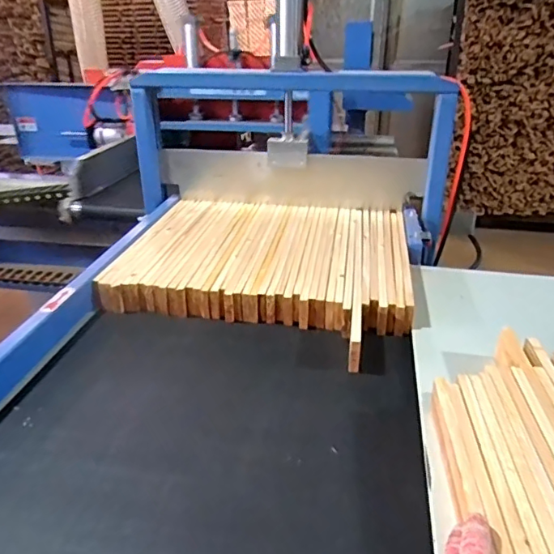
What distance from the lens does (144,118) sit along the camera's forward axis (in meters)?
1.299

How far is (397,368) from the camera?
0.815 meters

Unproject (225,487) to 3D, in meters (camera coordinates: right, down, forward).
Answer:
(-0.062, 0.253, 0.614)

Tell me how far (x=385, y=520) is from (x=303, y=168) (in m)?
0.908

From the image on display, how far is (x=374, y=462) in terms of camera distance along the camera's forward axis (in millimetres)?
656

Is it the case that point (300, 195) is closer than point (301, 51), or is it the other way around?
point (301, 51)

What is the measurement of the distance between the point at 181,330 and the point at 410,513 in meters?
0.482

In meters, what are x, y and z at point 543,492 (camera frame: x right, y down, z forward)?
(0.273, 0.221, 0.525)

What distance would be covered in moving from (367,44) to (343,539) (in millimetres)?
2407

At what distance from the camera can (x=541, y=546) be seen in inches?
18.42

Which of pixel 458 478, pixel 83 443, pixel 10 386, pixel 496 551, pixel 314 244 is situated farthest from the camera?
pixel 314 244

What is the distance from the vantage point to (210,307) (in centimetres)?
94.9

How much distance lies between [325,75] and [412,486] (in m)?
0.910

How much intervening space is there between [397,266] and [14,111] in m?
2.147

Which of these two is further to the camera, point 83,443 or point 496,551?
point 83,443

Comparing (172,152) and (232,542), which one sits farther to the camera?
(172,152)

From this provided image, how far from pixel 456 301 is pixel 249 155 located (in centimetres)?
65.1

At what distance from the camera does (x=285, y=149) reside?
127.7cm

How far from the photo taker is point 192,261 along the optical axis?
105.7 cm

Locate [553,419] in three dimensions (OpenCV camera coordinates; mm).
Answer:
(333, 171, 615)

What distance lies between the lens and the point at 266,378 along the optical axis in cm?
79.2

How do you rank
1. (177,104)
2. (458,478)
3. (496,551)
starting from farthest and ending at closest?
(177,104)
(458,478)
(496,551)

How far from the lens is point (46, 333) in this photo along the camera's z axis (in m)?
0.843
